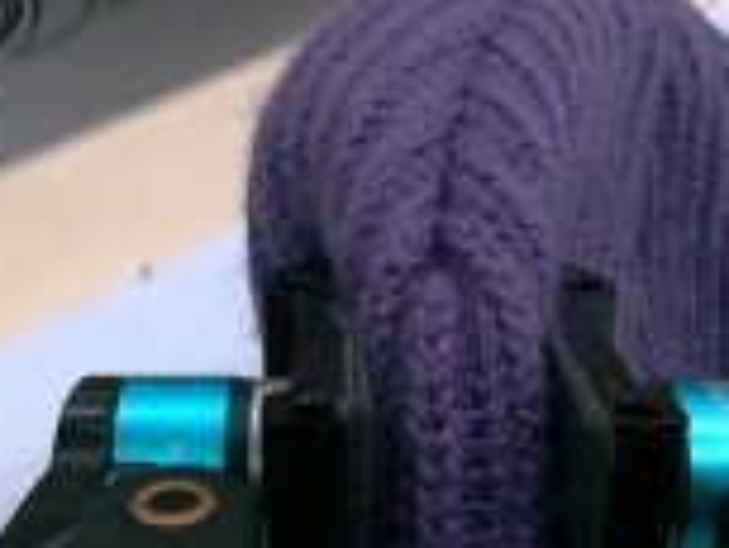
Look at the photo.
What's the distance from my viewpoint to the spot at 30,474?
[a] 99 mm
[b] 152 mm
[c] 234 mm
[c]
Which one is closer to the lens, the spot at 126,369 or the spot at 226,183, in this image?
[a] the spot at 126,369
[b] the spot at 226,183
[a]
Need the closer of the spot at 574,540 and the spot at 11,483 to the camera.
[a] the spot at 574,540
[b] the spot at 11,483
[a]
